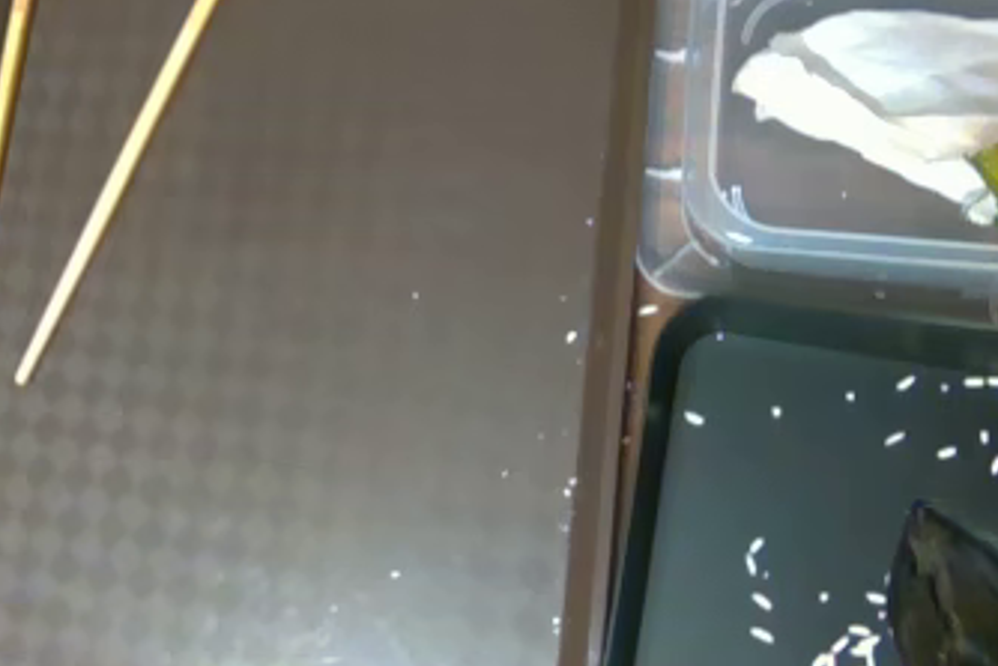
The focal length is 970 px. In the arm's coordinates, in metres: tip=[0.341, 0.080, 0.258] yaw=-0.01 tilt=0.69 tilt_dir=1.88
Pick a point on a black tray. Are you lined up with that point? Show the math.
Black tray: at (799, 482)
Going straight down, the gripper lands at: (589, 487)
Gap right in the image ≈ 0.071 m
Gap up in the image ≈ 0.003 m
Image right, in the arm's axes = (cos(yaw), sin(yaw)) = (cos(-0.01), sin(-0.01)) = (1.000, -0.010)
Image up, in the arm's axes = (-sin(yaw), cos(yaw)) = (0.010, 1.000)
Move = gap right · image right + gap up · image up = 0.071 · (1.000, -0.010) + 0.003 · (0.010, 1.000) = (0.071, 0.002) m
Target = tip + move = (0.341, 0.080) + (0.071, 0.002) = (0.412, 0.082) m
Distance to move = √(0.071² + 0.002²) = 0.071 m
Lined up (within 0.02 m)? 0.071 ≥ 0.02, so no
